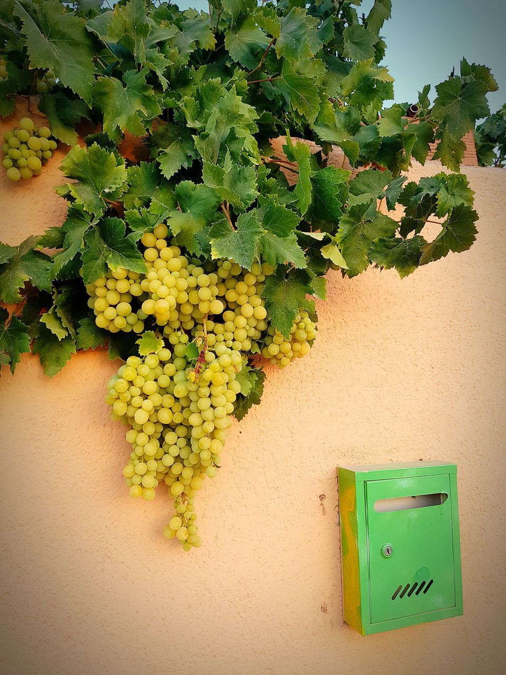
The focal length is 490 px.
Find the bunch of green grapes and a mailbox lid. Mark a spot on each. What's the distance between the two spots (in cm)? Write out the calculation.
Bunch of green grapes: pixel (176, 422), depth ≈ 75.9 cm
Mailbox lid: pixel (410, 549), depth ≈ 91.3 cm
Gap across the image ≈ 49.1 cm
Depth gap = 91.3 - 75.9 = 15.4 cm
Total distance = sqrt(gap across the image^2 + depth gap^2) = sqrt(49.1^2 + 15.4^2) = 51.5 cm
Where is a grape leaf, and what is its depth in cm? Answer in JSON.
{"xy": [303, 171], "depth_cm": 76.7}
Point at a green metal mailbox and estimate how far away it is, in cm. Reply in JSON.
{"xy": [399, 544], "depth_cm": 90.6}
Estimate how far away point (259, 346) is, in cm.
87.9
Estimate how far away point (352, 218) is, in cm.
86.0
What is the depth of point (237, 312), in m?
0.801
